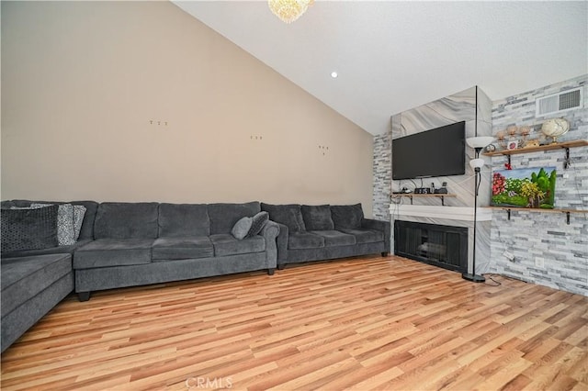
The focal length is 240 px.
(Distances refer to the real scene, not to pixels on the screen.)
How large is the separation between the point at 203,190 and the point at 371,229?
287cm

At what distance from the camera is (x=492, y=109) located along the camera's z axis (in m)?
3.41

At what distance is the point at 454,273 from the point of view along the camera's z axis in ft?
11.0

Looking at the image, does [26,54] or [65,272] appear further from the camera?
[26,54]

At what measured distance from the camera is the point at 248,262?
3.04m

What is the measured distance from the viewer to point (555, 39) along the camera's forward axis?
8.02ft

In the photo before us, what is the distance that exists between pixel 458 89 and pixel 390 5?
1.60 m

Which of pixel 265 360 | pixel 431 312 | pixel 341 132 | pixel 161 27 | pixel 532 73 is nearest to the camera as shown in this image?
pixel 265 360

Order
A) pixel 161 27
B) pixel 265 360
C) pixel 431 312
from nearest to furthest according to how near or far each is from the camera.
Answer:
pixel 265 360 → pixel 431 312 → pixel 161 27

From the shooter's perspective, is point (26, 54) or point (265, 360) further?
point (26, 54)

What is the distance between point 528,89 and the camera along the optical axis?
3.01m

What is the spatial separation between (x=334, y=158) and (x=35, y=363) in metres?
4.50

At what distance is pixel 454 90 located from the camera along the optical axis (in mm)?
3473

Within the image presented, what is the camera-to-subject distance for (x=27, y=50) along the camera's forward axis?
300 cm

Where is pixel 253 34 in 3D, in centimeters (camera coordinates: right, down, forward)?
(-62, -243, 367)

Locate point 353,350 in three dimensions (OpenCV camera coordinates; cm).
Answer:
(40, 104, 164)

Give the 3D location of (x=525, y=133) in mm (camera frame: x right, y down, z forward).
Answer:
(2861, -768, 3020)

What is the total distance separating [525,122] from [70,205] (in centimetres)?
557

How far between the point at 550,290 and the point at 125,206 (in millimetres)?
5170

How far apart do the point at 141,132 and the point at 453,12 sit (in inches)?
159

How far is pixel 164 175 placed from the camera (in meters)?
3.57

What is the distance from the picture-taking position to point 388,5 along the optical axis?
105 inches

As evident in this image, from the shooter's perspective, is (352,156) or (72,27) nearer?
(72,27)
